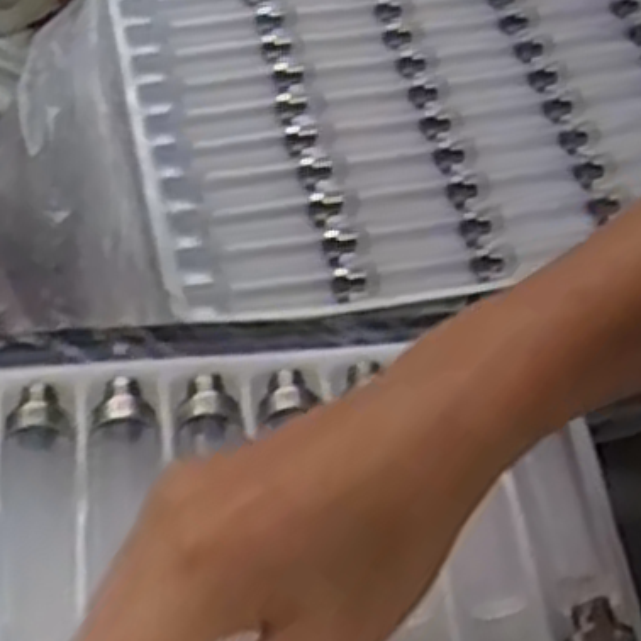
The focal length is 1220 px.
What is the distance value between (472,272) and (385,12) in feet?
0.711

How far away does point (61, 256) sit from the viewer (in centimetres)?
75.4

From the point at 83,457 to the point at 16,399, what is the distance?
30mm

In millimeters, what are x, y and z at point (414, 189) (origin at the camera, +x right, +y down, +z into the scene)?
(57, -80, 740)

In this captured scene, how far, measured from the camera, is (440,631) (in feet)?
1.239

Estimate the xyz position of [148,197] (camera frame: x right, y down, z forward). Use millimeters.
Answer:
(-101, -72, 715)

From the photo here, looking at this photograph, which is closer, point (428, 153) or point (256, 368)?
point (256, 368)

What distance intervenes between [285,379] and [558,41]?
48.0cm

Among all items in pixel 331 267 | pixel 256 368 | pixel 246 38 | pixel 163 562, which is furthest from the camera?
pixel 246 38

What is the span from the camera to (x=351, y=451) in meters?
0.289

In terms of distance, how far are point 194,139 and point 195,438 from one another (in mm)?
386

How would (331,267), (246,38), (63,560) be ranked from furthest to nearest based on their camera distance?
(246,38) → (331,267) → (63,560)

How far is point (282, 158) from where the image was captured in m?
0.742

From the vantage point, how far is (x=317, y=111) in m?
0.760

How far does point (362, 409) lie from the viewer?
29.3cm

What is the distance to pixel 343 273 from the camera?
0.694m

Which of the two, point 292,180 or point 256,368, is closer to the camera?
point 256,368

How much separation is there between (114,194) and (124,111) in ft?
0.194

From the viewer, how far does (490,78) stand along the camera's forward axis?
0.790m

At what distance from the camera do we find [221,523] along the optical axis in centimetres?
27.7

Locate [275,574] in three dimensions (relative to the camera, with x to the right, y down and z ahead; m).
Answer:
(-0.010, 0.056, 0.281)

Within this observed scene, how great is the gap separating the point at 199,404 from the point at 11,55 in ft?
2.133

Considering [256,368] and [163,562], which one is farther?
[256,368]
